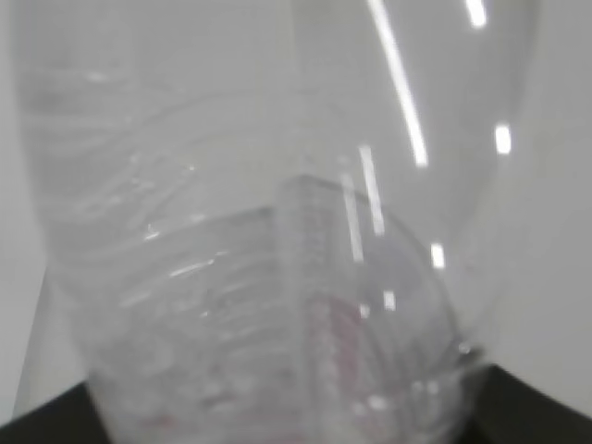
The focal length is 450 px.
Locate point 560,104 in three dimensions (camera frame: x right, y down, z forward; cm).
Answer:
(23.9, -9.2, 41.7)

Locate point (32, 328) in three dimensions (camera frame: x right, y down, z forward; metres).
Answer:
(-0.259, 0.121, 0.446)

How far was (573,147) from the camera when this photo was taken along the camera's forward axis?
1.320 ft

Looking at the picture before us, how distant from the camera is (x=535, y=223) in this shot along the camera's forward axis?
387mm

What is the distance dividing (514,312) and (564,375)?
0.185 ft

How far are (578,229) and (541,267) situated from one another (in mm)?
45

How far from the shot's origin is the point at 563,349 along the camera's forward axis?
1.170 ft

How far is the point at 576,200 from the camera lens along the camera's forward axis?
38.8cm

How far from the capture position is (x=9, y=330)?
412mm

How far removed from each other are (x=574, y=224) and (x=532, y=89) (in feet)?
0.427

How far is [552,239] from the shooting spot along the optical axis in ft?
1.255

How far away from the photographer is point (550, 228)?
0.385 m

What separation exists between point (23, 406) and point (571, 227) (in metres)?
0.508

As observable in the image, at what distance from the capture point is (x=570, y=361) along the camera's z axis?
0.353 m
